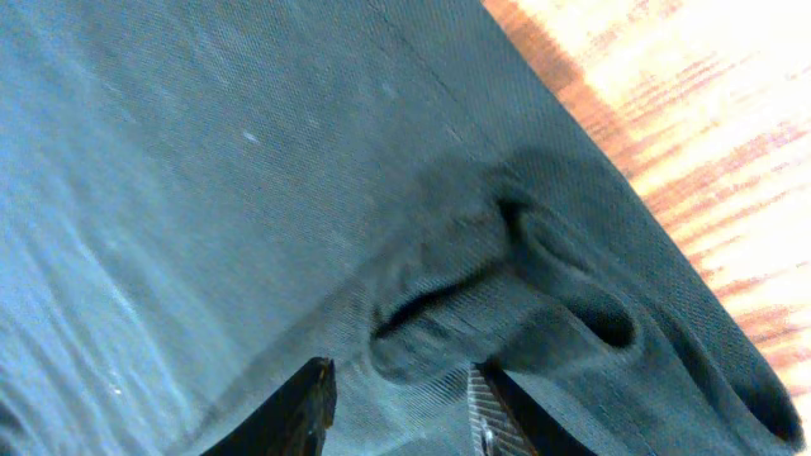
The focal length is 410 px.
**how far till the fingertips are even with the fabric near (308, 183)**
Approx. 3.2 centimetres

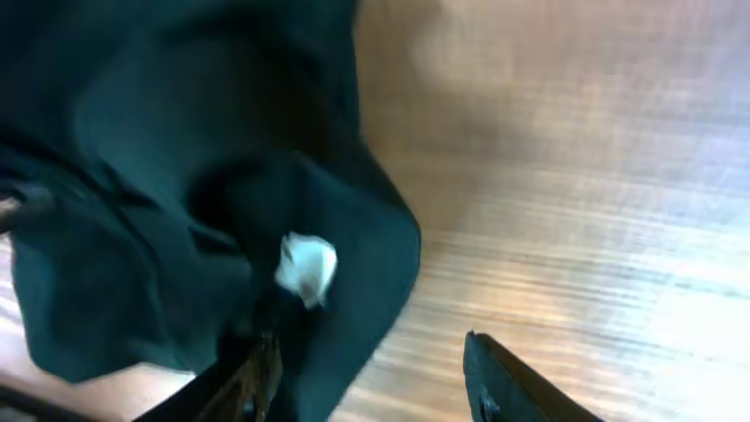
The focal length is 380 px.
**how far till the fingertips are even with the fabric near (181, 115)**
Approx. 7.2 centimetres

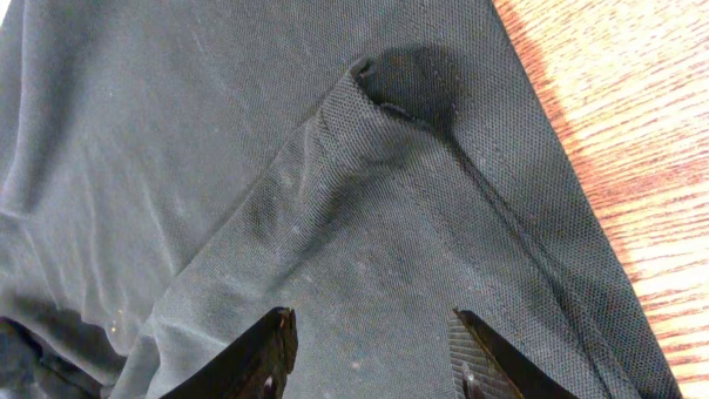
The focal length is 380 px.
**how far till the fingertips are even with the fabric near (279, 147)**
Approx. 6.6 centimetres

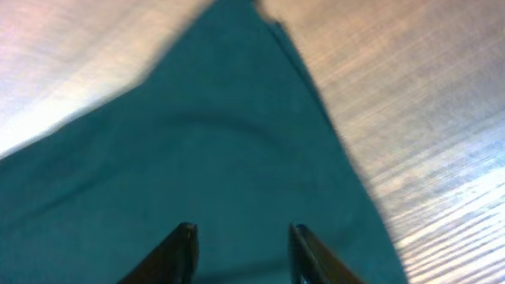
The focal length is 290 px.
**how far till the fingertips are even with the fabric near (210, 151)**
Approx. 13.6 centimetres

